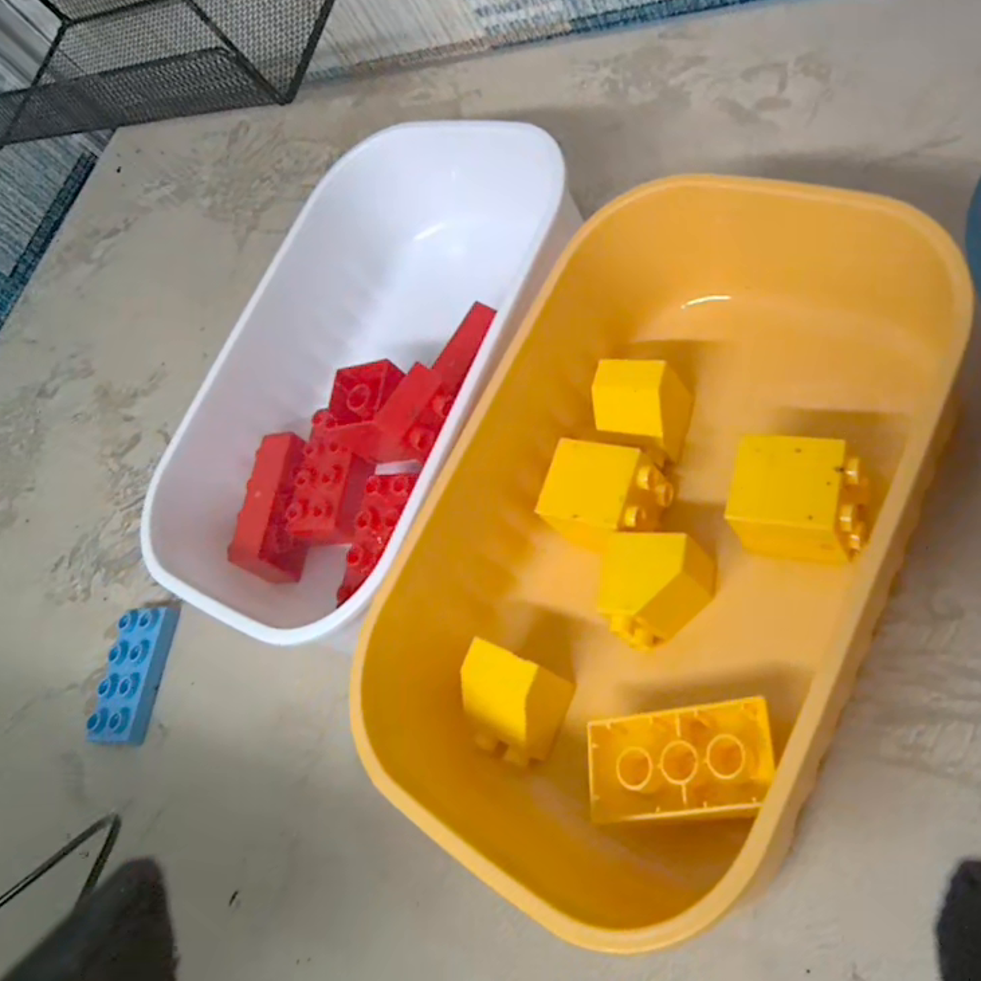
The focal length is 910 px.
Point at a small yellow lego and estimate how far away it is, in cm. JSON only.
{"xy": [799, 478], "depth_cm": 31.7}
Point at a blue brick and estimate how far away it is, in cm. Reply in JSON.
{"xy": [128, 691], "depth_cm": 45.3}
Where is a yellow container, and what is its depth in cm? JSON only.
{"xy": [799, 294], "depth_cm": 37.6}
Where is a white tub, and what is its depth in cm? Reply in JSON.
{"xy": [440, 216], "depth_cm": 50.8}
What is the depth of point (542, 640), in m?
0.371
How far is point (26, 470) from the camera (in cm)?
61.5
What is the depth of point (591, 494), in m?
0.354
